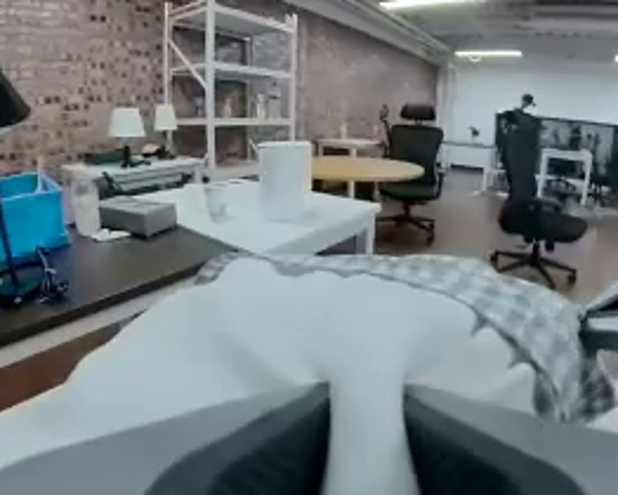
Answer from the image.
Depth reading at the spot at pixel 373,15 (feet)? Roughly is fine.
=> It's 14 feet away.
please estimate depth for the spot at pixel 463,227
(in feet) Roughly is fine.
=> Its depth is about 11 feet.
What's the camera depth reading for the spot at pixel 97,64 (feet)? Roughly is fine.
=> 8 feet, roughly.
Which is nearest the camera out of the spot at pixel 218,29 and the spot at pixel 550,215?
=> Closer: the spot at pixel 550,215
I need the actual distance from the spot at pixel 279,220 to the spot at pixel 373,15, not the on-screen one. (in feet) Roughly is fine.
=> That's roughly 15 feet.
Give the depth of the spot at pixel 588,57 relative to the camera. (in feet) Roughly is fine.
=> 14 feet.
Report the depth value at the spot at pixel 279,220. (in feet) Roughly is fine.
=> Its depth is about 4 feet.
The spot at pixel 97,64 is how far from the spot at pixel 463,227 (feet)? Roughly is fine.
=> roughly 12 feet
